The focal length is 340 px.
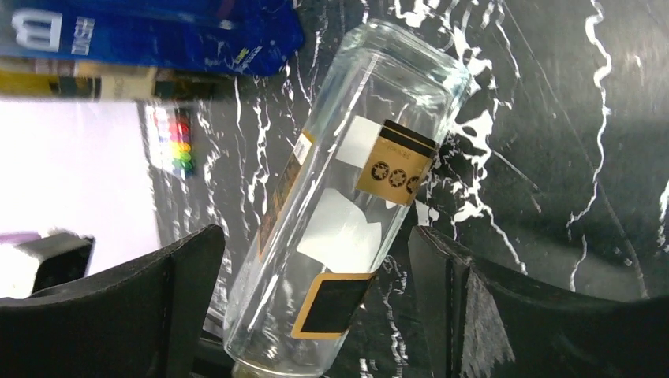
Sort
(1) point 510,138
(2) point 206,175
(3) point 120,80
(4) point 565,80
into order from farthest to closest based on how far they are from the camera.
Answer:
(2) point 206,175 → (3) point 120,80 → (1) point 510,138 → (4) point 565,80

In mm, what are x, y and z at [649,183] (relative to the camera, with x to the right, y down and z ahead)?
(140, -4, 151)

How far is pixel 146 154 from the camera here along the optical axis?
62.0 cm

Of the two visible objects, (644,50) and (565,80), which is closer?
(644,50)

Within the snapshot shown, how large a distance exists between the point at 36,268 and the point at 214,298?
32.0cm

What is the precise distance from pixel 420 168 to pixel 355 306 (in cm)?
8.3

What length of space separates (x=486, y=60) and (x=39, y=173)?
677 millimetres

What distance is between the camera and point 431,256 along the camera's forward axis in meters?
0.120

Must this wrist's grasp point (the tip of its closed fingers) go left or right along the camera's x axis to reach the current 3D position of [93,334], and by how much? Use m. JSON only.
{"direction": "left", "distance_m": 0.040}

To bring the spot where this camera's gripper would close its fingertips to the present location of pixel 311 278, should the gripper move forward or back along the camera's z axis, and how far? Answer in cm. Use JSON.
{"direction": "forward", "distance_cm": 2.6}

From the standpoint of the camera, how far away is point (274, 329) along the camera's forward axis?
183 millimetres

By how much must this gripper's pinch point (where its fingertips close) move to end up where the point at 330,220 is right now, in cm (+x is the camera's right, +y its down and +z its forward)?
(0.5, -0.4, 1.8)

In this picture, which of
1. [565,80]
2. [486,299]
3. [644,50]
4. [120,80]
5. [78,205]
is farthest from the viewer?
[78,205]

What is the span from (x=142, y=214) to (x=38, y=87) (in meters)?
0.411

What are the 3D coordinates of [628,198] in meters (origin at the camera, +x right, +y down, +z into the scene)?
(0.136, 0.003, 0.157)

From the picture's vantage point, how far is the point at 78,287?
0.079 m

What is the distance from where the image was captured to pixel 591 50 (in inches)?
6.19

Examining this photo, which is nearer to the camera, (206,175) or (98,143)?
(206,175)

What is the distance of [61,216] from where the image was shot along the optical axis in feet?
1.896

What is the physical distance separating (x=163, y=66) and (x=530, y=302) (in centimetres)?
27.7

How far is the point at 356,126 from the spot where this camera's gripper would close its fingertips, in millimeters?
51

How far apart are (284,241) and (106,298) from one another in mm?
101

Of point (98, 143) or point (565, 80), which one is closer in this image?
point (565, 80)

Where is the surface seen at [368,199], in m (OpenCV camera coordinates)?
(0.016, 0.003, 0.166)

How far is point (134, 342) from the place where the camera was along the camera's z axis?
0.268 ft

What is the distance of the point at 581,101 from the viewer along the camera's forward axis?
0.535 feet

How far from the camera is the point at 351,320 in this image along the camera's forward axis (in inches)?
7.56
